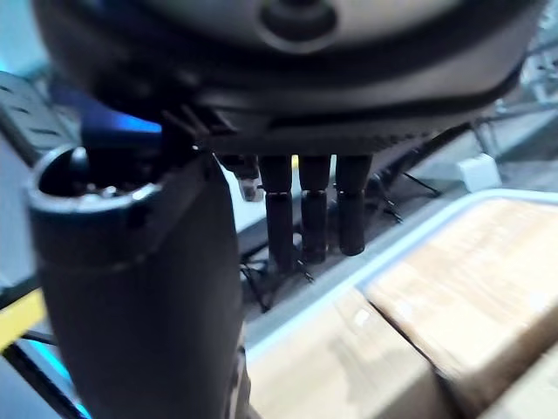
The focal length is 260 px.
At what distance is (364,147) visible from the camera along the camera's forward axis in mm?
68

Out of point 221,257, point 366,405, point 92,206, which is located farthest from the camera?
point 366,405

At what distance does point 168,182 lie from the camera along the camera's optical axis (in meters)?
0.048

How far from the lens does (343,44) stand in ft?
0.138

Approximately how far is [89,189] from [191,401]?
5.2cm

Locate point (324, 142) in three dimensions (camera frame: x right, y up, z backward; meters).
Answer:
(0.009, 0.018, -0.063)

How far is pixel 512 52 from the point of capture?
0.048 meters

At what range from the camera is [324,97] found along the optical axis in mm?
49

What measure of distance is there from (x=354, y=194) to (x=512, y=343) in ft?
0.478

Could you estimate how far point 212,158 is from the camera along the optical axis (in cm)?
6.1

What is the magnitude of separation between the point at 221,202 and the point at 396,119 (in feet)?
0.144

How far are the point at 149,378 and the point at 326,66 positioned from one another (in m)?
0.068

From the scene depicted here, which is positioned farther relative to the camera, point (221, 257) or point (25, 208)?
point (221, 257)

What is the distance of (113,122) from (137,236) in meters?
0.023

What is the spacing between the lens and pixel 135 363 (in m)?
0.051

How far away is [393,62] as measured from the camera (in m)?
0.045

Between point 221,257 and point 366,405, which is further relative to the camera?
point 366,405

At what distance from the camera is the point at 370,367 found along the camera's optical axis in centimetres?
20.1

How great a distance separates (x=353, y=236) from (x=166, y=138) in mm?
100

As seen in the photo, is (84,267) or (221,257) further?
(221,257)

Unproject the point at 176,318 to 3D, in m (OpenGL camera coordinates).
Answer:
(-0.022, -0.021, -0.053)

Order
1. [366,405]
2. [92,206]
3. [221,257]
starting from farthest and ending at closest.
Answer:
[366,405] → [221,257] → [92,206]

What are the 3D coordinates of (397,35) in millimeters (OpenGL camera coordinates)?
(18, 29, -42)
